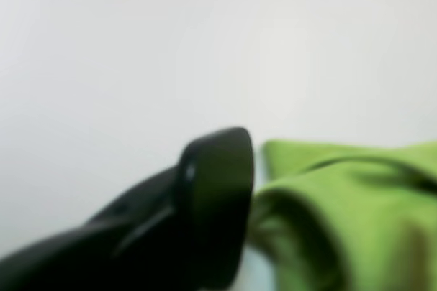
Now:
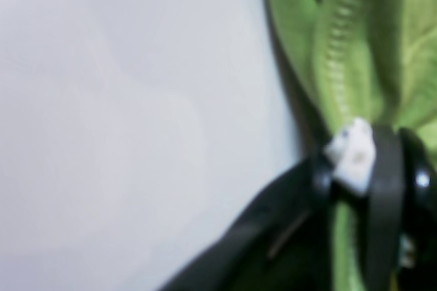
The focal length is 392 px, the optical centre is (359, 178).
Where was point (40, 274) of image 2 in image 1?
out of view
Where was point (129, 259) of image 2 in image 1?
out of view
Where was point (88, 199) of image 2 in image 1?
out of view
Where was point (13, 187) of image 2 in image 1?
out of view
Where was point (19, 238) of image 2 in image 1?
out of view
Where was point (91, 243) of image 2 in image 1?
out of view
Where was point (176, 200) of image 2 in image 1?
out of view
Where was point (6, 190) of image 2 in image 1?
out of view
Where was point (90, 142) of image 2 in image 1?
out of view
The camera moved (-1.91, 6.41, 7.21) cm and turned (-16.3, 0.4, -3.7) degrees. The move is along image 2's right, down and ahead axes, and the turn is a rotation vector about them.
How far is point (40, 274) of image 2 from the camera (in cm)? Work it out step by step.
Match in image 1: out of view, so can't triangulate
Depth by eye ≈ 7.8 cm
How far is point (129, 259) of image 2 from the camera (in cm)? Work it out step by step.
Match in image 1: out of view, so can't triangulate
Depth by eye ≈ 8.7 cm
